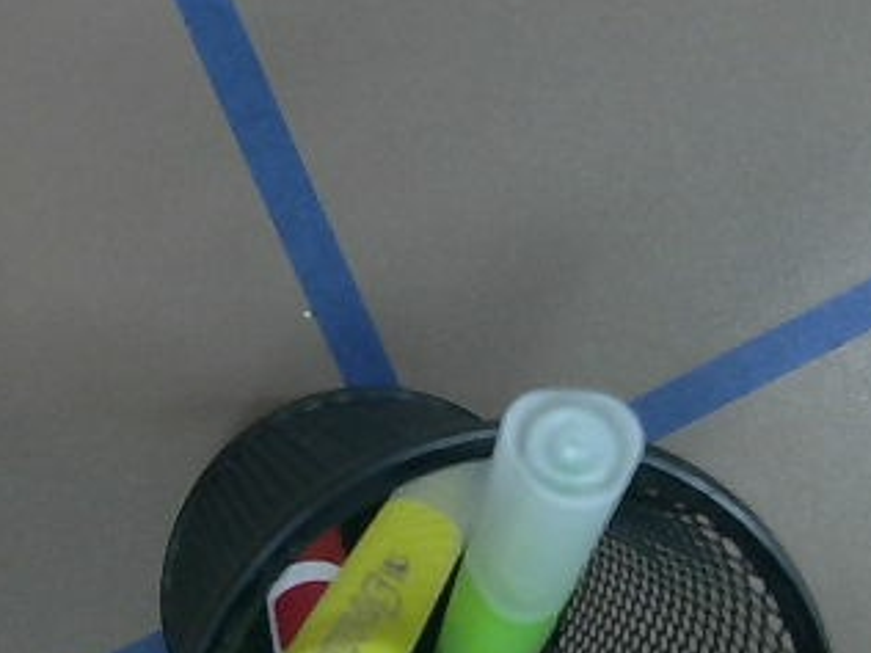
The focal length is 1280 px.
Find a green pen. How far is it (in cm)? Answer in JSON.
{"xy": [569, 453], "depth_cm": 14.4}
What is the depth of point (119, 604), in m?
0.248
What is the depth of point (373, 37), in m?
0.246
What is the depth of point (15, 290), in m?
0.239
